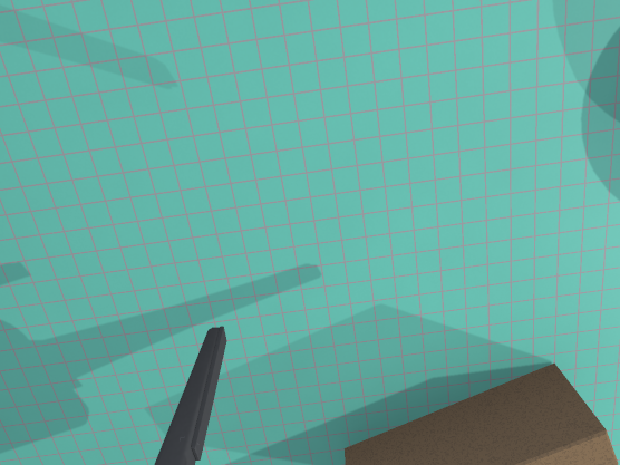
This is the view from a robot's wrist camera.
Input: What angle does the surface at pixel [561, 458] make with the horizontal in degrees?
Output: 0
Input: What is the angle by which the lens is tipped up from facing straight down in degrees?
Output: 20
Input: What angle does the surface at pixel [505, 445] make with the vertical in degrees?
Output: 0
